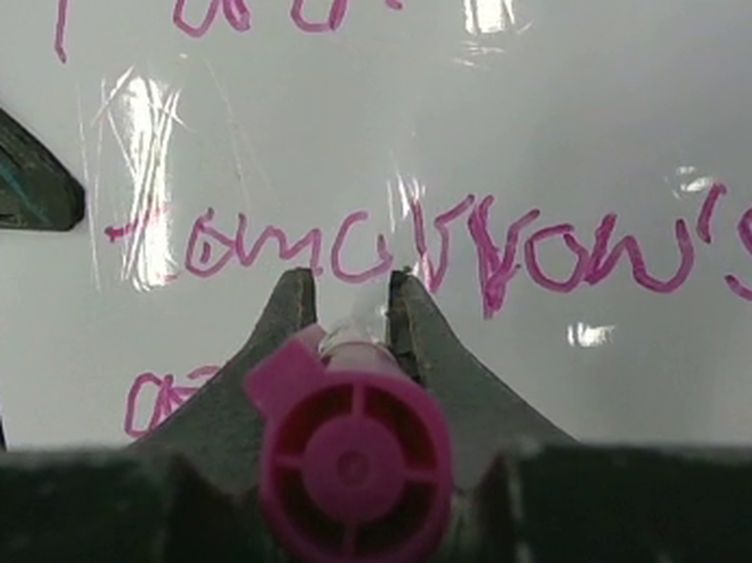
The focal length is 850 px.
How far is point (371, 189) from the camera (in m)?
0.213
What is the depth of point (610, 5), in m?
0.190
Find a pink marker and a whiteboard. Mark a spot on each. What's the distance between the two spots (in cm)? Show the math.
Pink marker: at (356, 475), depth ≈ 6.1 cm
Whiteboard: at (659, 42), depth ≈ 18.9 cm
Offset in the image plane ≈ 8.5 cm
Depth offset = 18.9 − 6.1 = 12.8 cm
Total distance = √(offset in the image plane² + depth offset²) = √(8.5² + 12.8²) = 15.4 cm
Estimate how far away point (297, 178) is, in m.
0.217
